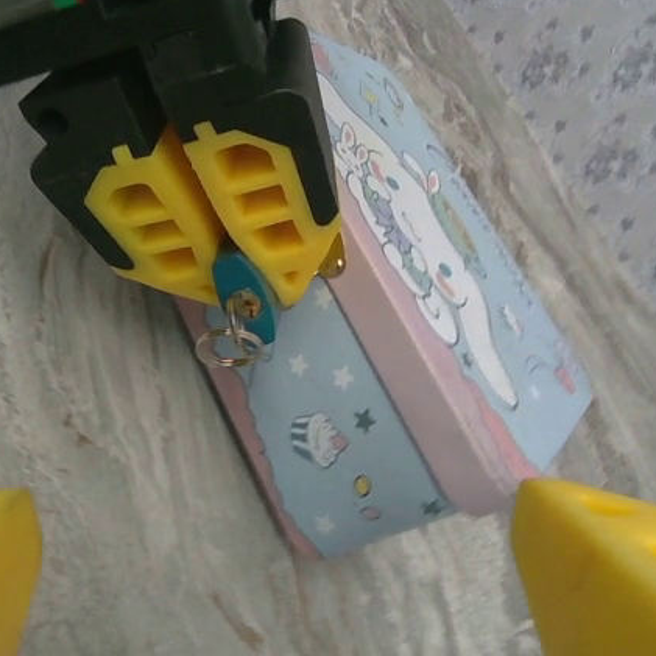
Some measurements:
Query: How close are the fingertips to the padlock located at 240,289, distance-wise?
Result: 6.3 centimetres in a straight line.
